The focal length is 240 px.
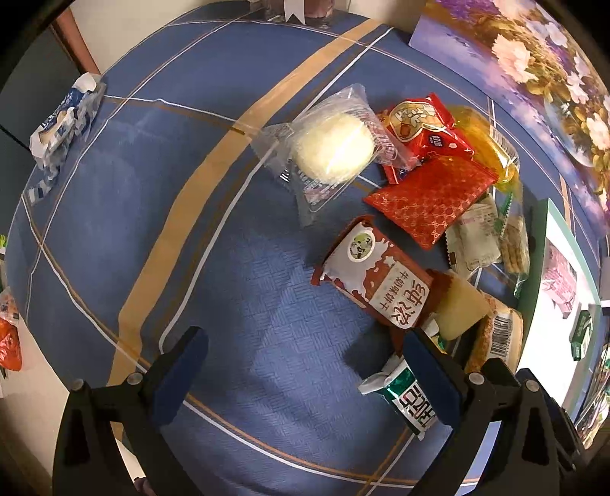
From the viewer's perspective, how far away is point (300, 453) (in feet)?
0.405

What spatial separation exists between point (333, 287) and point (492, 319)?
12.2cm

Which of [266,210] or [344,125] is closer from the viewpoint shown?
[344,125]

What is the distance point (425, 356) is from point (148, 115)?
0.296 meters

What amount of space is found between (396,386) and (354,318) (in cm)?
5.1

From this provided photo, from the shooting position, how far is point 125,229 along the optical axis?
14.5 centimetres

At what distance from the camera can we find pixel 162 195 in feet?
0.497

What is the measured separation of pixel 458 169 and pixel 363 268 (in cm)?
12.4

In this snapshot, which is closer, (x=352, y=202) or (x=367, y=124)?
(x=367, y=124)

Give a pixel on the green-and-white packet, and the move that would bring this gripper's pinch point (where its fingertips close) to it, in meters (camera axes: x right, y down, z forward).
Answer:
[408, 397], offset (0.062, 0.045, -0.018)

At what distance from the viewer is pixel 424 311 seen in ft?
0.411

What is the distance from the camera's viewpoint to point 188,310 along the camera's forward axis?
5.45 inches

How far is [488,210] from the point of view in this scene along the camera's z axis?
147 mm

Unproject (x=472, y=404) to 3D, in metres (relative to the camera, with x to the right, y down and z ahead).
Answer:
(0.053, 0.045, 0.049)

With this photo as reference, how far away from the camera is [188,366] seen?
0.080 m

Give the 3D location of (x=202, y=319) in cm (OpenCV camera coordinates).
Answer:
(-6.5, 3.7, 13.8)

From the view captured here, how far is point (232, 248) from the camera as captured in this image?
14.7 cm

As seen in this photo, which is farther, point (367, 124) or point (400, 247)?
point (400, 247)
